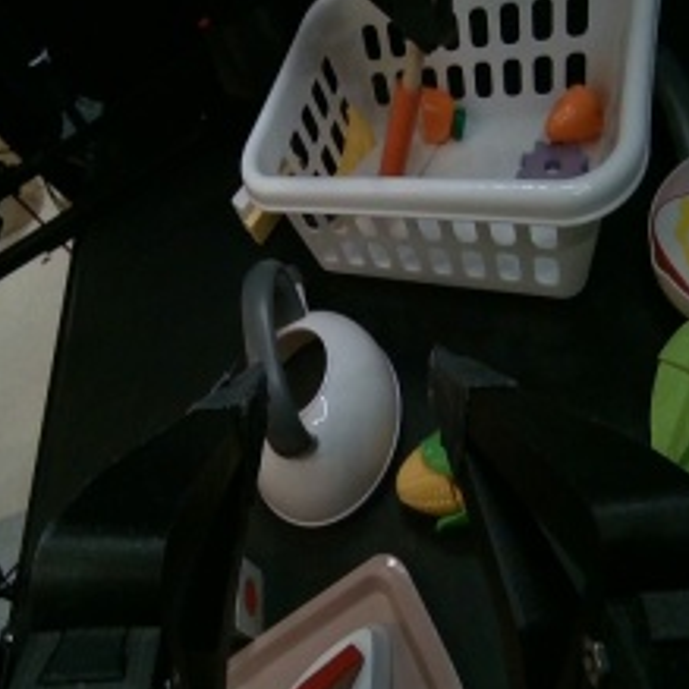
- Camera-to-kettle near (x=325, y=416) range?
- 326 mm from the camera.
- Out of the spot at pixel (x=102, y=127) and the spot at pixel (x=353, y=561), which one is the farther away?
- The spot at pixel (x=102, y=127).
- Estimate the true distance between the kettle near (x=325, y=416) and the spot at pixel (x=92, y=174).
- The distance is about 570 mm.
